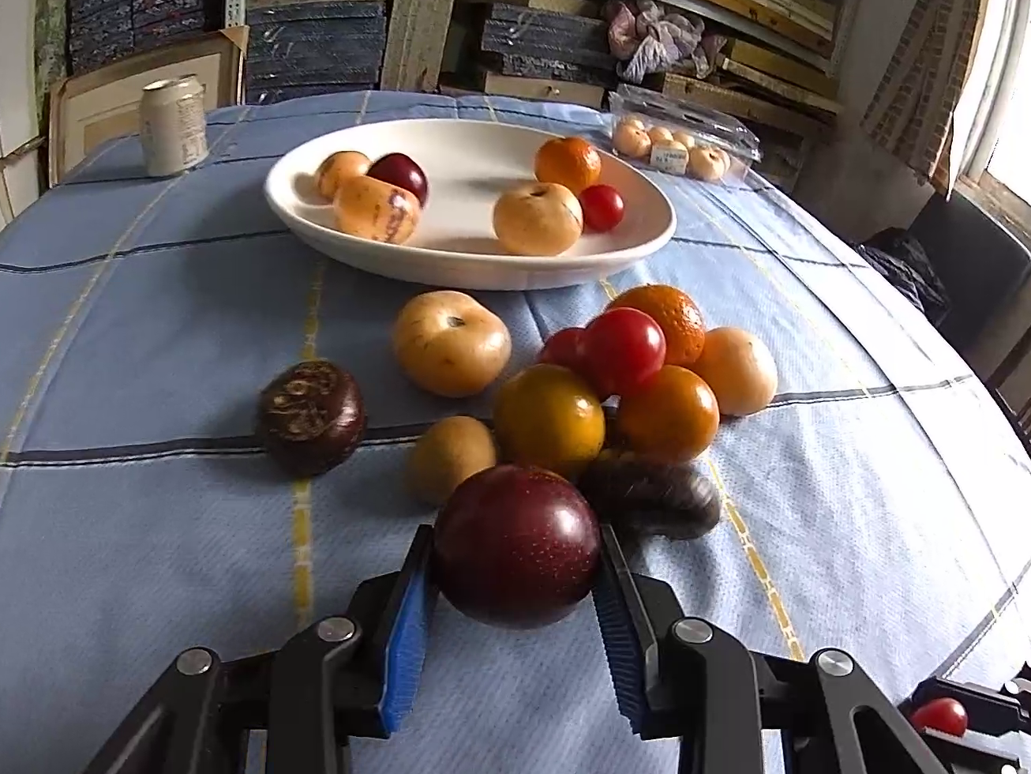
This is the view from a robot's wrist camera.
Going sideways from the left border of the picture to the drink can seen at (174, 122), would the path cross the small red fruit seen at (621, 346)'s horizontal position? Return JSON.

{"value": "no"}

If you cropped rows off the top of the photo one at a time, which of the small red fruit seen at (621, 346) or the drink can seen at (174, 122) would disappear first? Return JSON.

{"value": "the drink can"}

Measuring sideways from the drink can seen at (174, 122), which edge of the frame, left or right, could a ruler reach in the shortest distance? Return JSON.

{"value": "left"}

